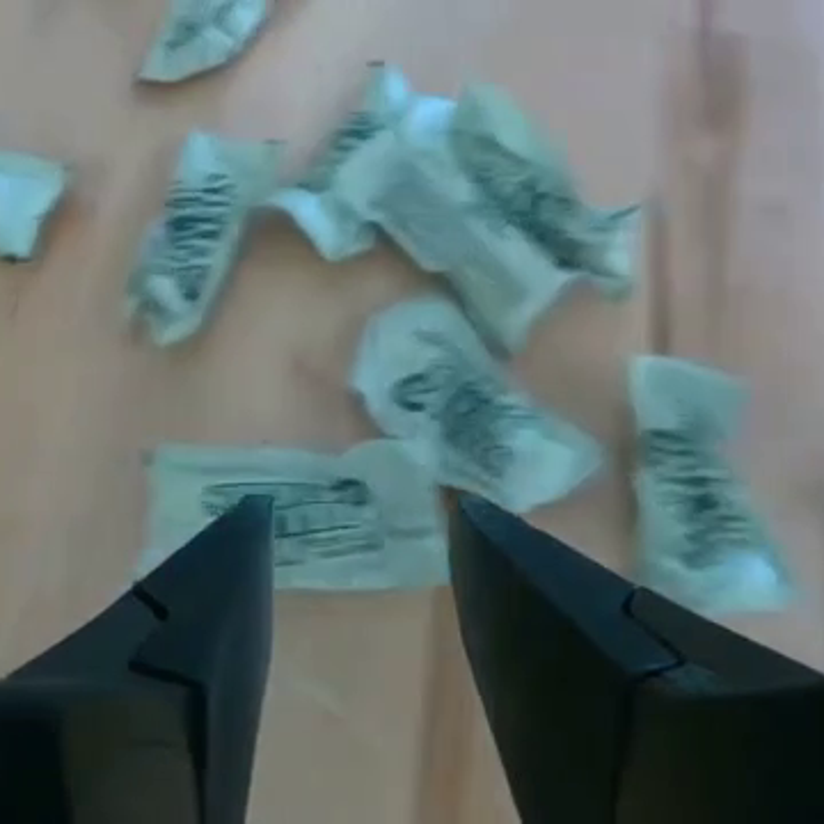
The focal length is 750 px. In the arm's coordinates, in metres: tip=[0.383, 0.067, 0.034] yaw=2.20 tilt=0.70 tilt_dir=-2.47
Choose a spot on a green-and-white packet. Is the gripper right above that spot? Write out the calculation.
Green-and-white packet: pixel (360, 511)
Going straight down, the gripper lands at: (367, 570)
Offset right in the image ≈ -0.001 m
Offset up in the image ≈ 0.012 m
Image right, in the arm's axes = (cos(yaw), sin(yaw)) = (cos(2.20), sin(2.20)) = (-0.589, 0.808)
Image up, in the arm's axes = (-sin(yaw), cos(yaw)) = (-0.808, -0.589)
Move = offset right × image right + offset up × image up = -0.001 × (-0.589, 0.808) + 0.012 × (-0.808, -0.589) = (-0.009, -0.008) m
New position = tip + move = (0.383, 0.067) + (-0.009, -0.008) = (0.374, 0.059) m
Distance to move = √((-0.009)² + (-0.008)²) = 0.012 m
Lined up (within 0.02 m)? 0.012 < 0.02, so yes
